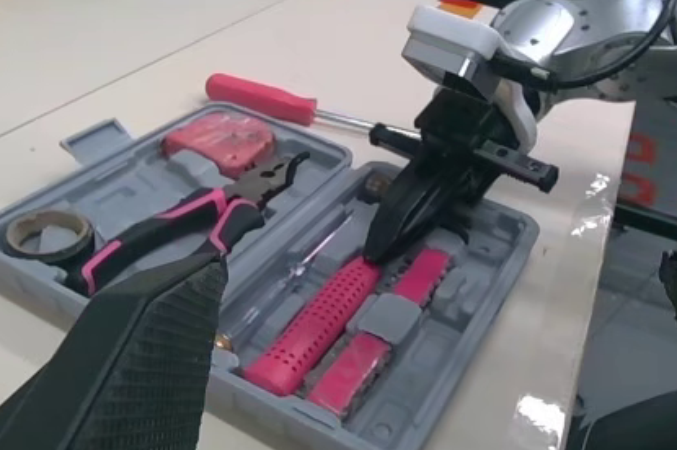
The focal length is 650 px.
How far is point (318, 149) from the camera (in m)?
0.422
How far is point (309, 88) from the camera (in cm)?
52.4
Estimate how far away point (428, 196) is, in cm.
34.9
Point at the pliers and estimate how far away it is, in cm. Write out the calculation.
Location: (230, 207)
Edges: (66, 281), (276, 195)
Size in the image = √((276 - 66)² + (281 - 195)²) = 227 px
Real size ≈ 12.1 cm
Distance = focal length × real size / size in the image = 650 × 12.1 / 227 = 34.6 cm
